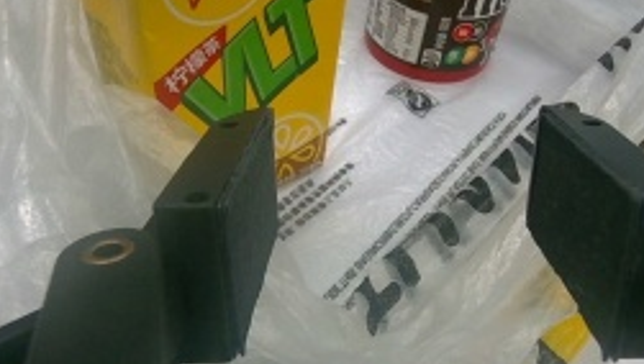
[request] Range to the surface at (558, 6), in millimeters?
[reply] 279
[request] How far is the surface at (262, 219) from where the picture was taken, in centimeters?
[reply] 10.1
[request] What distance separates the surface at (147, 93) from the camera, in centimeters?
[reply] 14.4
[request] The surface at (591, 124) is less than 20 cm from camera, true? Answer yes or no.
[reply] yes
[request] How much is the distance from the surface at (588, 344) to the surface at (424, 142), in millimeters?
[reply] 100
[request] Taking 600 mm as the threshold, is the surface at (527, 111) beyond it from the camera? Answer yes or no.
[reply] no
